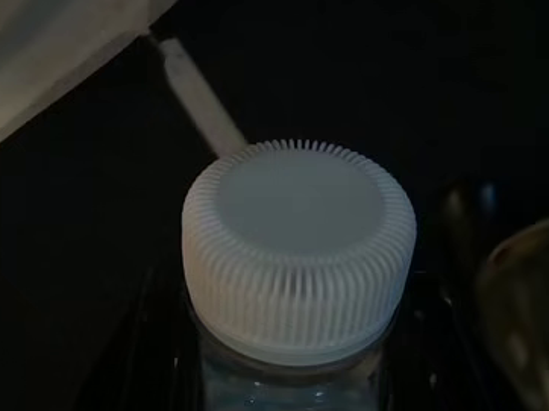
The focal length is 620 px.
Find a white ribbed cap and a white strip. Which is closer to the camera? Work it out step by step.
White ribbed cap: at (299, 229), depth ≈ 7.4 cm
White strip: at (199, 100), depth ≈ 59.1 cm
Comparison: 7.4 < 59.1
Closer: white ribbed cap
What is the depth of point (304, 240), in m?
0.072
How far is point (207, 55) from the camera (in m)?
0.588
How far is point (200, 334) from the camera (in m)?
0.078
